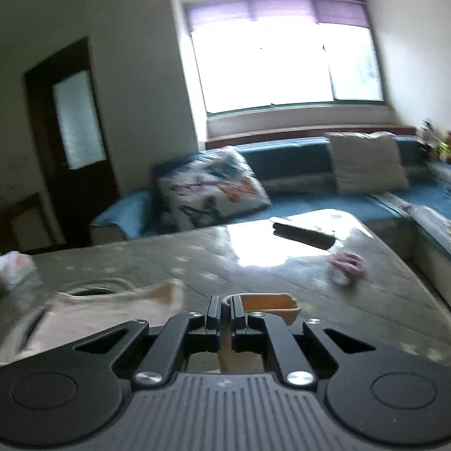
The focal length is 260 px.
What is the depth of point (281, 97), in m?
2.335
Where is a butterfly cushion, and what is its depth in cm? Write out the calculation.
Pixel: (217, 187)
Opposite edges: (170, 208), (252, 172)
Apparent span = √((252 − 170)² + (208 − 172)²) = 90 px
Actual span ≈ 59.5 cm
Distance = focal length × actual span ÷ apparent span = 260 × 59.5 ÷ 90 = 171.9 cm
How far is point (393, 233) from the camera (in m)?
1.256
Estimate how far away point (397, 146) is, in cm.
159.4
